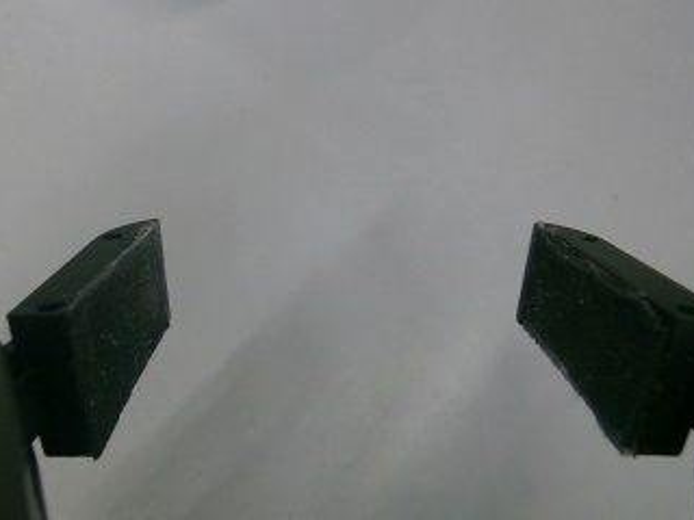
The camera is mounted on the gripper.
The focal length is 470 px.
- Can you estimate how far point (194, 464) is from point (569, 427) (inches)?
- Looks like 4.4 inches.
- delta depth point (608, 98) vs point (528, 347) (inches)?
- Point (608, 98) sits 1.7 inches further back.
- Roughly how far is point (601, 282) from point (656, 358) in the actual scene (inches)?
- Roughly 0.6 inches in a straight line.
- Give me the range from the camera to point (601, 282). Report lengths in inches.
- I'd say 3.3 inches.
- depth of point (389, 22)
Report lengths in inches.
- Maybe 8.1 inches.
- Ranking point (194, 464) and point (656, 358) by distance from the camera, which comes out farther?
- Point (194, 464) is farther.
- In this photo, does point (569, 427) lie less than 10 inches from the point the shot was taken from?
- Yep
